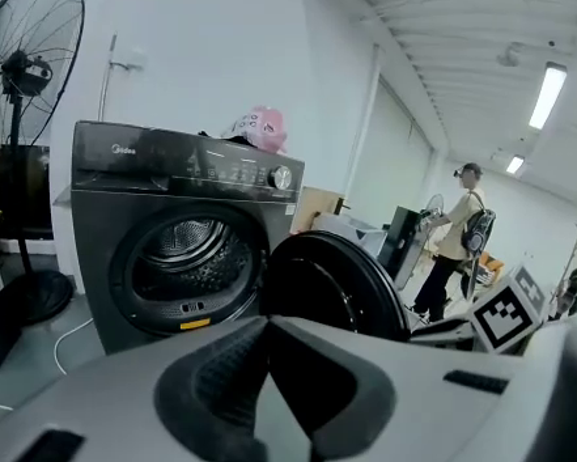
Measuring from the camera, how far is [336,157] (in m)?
1.796

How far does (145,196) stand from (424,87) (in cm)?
372.4

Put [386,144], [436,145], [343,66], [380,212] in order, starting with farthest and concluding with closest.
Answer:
[436,145] → [380,212] → [386,144] → [343,66]

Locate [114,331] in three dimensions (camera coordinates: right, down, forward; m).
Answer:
(-0.479, 0.293, 0.401)

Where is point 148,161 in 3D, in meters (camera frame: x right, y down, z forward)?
(-0.274, -0.137, 0.321)

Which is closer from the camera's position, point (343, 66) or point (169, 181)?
point (169, 181)

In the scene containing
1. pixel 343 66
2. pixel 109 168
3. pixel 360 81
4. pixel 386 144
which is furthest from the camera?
pixel 386 144

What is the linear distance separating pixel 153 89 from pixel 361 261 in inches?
46.19

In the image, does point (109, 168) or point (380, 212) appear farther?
point (380, 212)

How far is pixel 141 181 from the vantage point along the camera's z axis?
12.86 inches

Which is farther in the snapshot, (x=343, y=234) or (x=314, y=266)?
(x=343, y=234)

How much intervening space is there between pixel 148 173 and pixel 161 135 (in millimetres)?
81

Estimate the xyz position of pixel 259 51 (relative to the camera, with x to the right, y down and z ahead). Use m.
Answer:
(-0.154, -1.136, 0.974)

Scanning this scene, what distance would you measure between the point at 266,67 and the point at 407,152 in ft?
10.068

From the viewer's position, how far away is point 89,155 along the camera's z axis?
0.815 ft

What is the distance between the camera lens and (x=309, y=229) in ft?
6.156

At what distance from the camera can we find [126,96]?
65.4 centimetres

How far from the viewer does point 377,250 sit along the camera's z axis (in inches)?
71.30

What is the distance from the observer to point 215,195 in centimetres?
43.6

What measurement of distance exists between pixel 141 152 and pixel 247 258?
44.9 cm

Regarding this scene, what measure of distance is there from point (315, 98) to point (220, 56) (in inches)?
31.78

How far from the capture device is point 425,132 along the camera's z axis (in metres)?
3.472

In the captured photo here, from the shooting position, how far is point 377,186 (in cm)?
269.2
